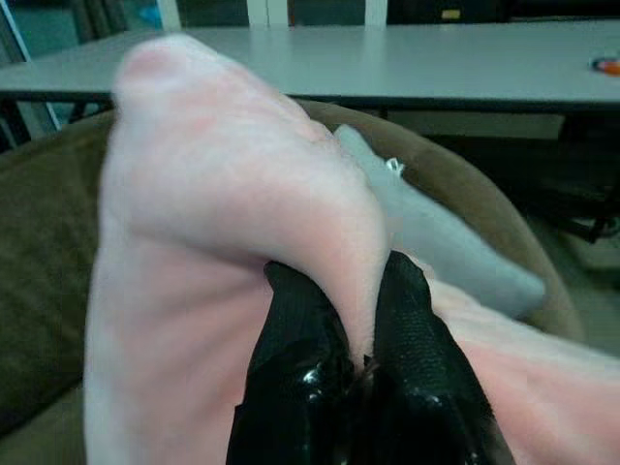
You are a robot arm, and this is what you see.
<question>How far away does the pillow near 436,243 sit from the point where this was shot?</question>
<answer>Approx. 33.2 centimetres</answer>
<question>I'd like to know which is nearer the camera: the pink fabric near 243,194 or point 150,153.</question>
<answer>The pink fabric near 243,194</answer>
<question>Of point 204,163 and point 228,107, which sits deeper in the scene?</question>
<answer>Point 228,107</answer>
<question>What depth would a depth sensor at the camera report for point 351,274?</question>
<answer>Approx. 6.7 centimetres</answer>
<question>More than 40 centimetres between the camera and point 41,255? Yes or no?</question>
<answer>Yes</answer>
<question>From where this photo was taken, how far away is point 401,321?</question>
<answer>Approx. 6.1 centimetres</answer>
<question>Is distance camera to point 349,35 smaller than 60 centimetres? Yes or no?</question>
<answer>No</answer>
